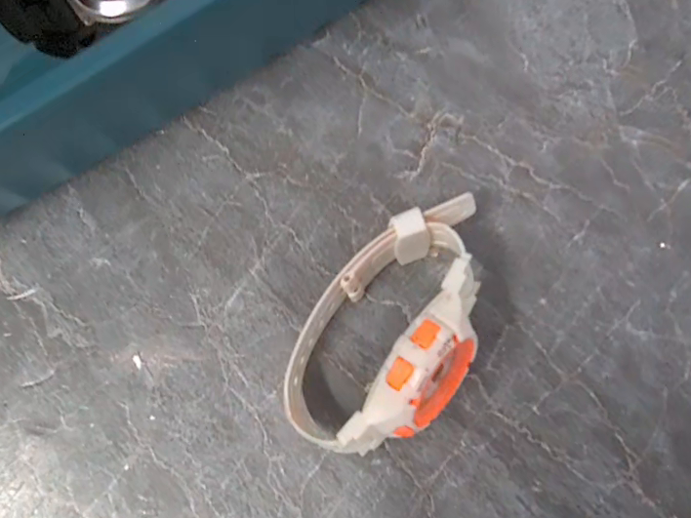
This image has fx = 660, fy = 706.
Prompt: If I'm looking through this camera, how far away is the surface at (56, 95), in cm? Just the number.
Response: 13.7

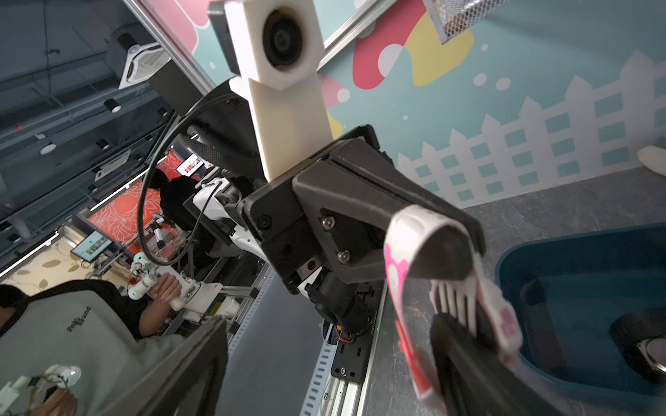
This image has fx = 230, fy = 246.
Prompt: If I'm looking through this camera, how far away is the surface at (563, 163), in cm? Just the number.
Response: 44.8

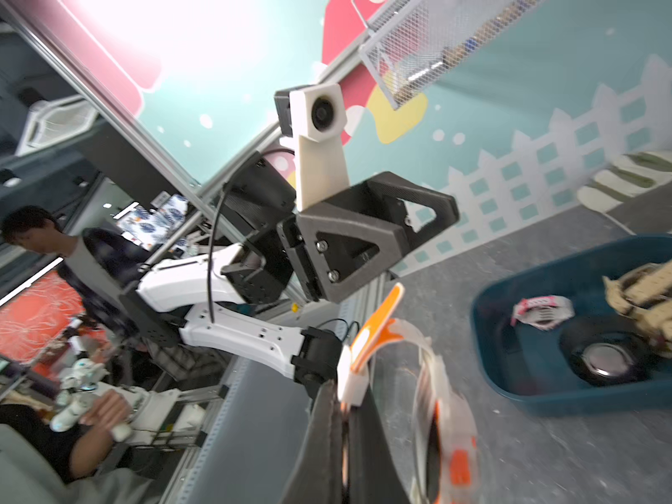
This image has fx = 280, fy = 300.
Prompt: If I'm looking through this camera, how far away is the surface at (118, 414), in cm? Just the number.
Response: 83.4

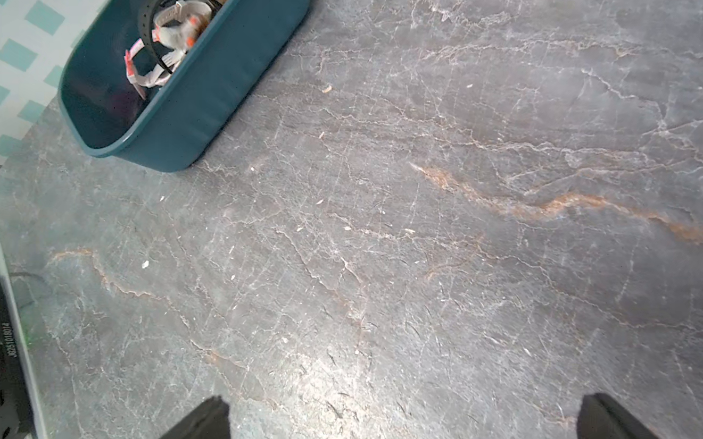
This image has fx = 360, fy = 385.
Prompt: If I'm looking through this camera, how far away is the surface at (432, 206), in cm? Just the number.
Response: 28.8

